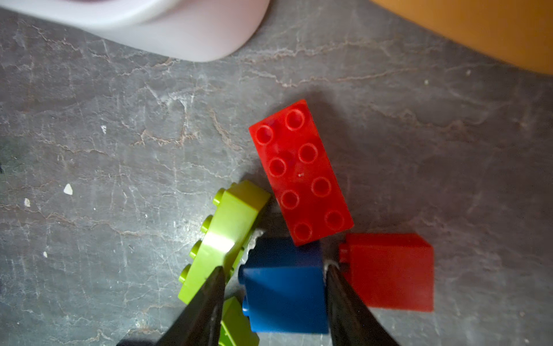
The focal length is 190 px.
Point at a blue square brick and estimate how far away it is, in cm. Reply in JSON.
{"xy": [281, 273], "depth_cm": 9.0}
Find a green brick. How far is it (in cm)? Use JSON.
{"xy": [240, 202], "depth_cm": 9.2}
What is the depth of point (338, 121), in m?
0.109
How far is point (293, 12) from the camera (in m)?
0.108
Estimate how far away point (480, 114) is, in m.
0.096
